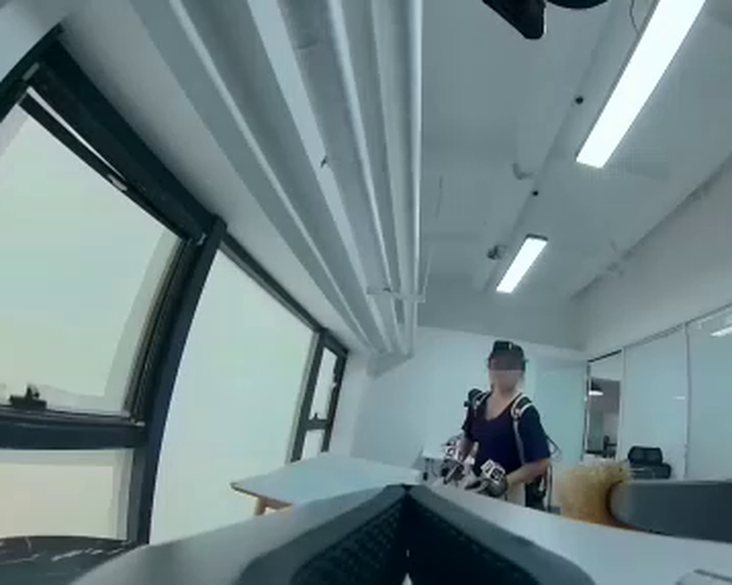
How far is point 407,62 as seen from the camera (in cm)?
73.4

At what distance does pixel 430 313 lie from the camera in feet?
16.057

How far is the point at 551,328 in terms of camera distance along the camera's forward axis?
459.6 centimetres

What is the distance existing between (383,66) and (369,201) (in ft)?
2.165

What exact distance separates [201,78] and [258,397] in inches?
71.59

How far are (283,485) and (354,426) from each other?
2477 millimetres

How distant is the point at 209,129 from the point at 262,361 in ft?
5.062

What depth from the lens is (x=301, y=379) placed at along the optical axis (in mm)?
2756

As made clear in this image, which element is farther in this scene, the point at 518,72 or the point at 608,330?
the point at 608,330

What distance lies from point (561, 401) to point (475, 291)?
2.316 m

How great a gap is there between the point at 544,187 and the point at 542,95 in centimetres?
114.9

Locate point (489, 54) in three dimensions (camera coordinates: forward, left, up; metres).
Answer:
(1.760, -0.778, 1.651)

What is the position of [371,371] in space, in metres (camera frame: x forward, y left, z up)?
(4.165, -0.059, -1.087)

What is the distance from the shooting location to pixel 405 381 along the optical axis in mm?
4182

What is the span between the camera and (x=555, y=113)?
1.983m

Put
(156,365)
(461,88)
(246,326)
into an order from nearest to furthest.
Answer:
(156,365), (246,326), (461,88)

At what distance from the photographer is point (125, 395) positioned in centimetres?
97.4

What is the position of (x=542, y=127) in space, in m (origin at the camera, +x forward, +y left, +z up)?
(2.140, -1.374, 1.378)

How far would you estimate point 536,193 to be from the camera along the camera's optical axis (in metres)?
2.944

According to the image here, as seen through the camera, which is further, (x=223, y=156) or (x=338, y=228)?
(x=338, y=228)

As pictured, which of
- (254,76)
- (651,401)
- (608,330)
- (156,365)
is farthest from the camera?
(608,330)

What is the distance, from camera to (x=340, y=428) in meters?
3.575

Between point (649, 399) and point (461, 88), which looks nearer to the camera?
point (461, 88)
